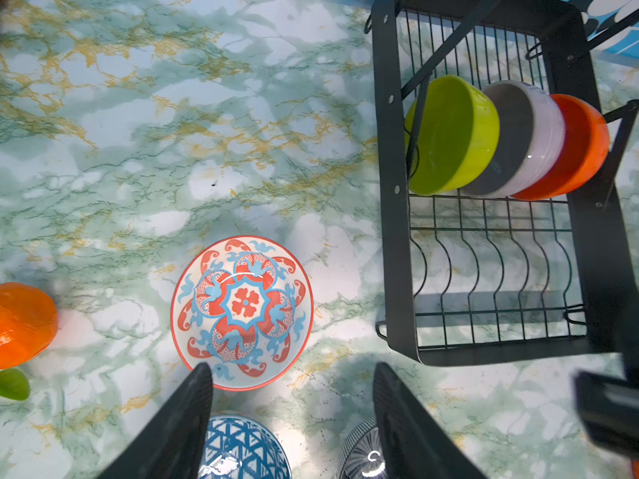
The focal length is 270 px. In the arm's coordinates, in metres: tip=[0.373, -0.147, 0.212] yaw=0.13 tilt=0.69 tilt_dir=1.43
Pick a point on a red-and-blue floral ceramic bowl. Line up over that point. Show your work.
Red-and-blue floral ceramic bowl: at (241, 301)
Spot straight below the gripper: (247, 315)
Gap right in the image ≈ -0.007 m
Gap up in the image ≈ 0.012 m
Image right, in the arm's axes = (cos(yaw), sin(yaw)) = (cos(0.13), sin(0.13)) = (0.992, 0.130)
Image up, in the arm's axes = (-sin(yaw), cos(yaw)) = (-0.130, 0.992)
Move = gap right * image right + gap up * image up = -0.007 * (0.992, 0.130) + 0.012 * (-0.130, 0.992) = (-0.009, 0.011) m
Target = tip + move = (0.373, -0.147) + (-0.009, 0.011) = (0.364, -0.136) m
Distance to move = sqrt((-0.009)^2 + 0.011^2) = 0.014 m
Already lined up (within 0.02 m)? 0.014 < 0.02, so yes
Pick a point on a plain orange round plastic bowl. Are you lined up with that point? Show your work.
Plain orange round plastic bowl: at (588, 140)
Spot straight below the gripper: (247, 315)
Gap right in the image ≈ 0.321 m
Gap up in the image ≈ 0.156 m
Image right, in the arm's axes = (cos(yaw), sin(yaw)) = (cos(0.13), sin(0.13)) = (0.992, 0.130)
Image up, in the arm's axes = (-sin(yaw), cos(yaw)) = (-0.130, 0.992)
Move = gap right * image right + gap up * image up = 0.321 * (0.992, 0.130) + 0.156 * (-0.130, 0.992) = (0.298, 0.196) m
Target = tip + move = (0.373, -0.147) + (0.298, 0.196) = (0.671, 0.049) m
Distance to move = sqrt(0.298^2 + 0.196^2) = 0.357 m
Lined up (within 0.02 m)? 0.357 >= 0.02, so no
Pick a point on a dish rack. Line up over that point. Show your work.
Dish rack: at (511, 276)
Spot straight below the gripper: (247, 315)
Gap right in the image ≈ 0.344 m
Gap up in the image ≈ 0.035 m
Image right, in the arm's axes = (cos(yaw), sin(yaw)) = (cos(0.13), sin(0.13)) = (0.992, 0.130)
Image up, in the arm's axes = (-sin(yaw), cos(yaw)) = (-0.130, 0.992)
Move = gap right * image right + gap up * image up = 0.344 * (0.992, 0.130) + 0.035 * (-0.130, 0.992) = (0.337, 0.079) m
Target = tip + move = (0.373, -0.147) + (0.337, 0.079) = (0.710, -0.068) m
Distance to move = sqrt(0.337^2 + 0.079^2) = 0.346 m
Already lined up (within 0.02 m)? 0.346 >= 0.02, so no
